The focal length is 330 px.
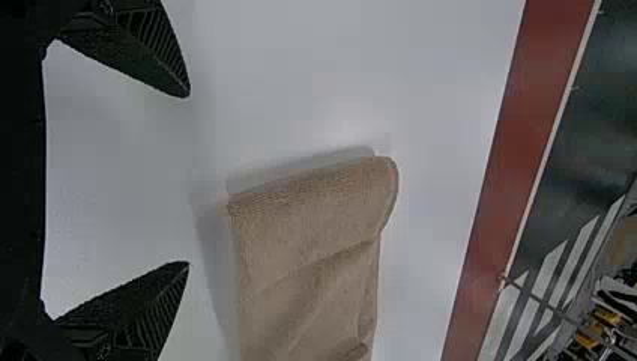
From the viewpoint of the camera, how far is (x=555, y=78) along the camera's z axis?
2241mm

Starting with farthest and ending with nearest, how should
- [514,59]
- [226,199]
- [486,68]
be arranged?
[514,59]
[486,68]
[226,199]

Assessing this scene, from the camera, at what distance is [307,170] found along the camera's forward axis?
29.8 cm

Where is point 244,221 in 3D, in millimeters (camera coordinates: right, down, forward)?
(-58, 33, 254)

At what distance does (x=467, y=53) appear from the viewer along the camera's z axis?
13.96 inches

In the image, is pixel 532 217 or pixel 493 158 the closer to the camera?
pixel 493 158

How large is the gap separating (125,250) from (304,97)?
177mm

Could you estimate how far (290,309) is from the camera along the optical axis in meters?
0.32

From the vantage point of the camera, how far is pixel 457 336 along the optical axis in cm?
313.0

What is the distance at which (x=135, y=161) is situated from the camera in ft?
0.70

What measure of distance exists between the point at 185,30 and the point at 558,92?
2.88 metres

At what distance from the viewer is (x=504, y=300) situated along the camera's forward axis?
11.339 ft

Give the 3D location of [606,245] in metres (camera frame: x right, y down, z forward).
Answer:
(4.659, 1.081, 5.221)

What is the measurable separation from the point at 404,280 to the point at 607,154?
4.39 metres

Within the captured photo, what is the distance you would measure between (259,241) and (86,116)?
14.7 cm

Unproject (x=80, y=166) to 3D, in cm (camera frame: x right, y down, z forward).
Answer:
(-14.6, -0.8, 19.8)

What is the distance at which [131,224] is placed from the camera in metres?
0.23

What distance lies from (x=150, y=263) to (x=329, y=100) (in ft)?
0.64

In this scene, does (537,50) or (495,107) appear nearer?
(495,107)

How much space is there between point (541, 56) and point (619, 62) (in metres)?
1.39

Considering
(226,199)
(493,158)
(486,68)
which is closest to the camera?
(226,199)

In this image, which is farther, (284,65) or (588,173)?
(588,173)

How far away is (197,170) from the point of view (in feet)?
0.79
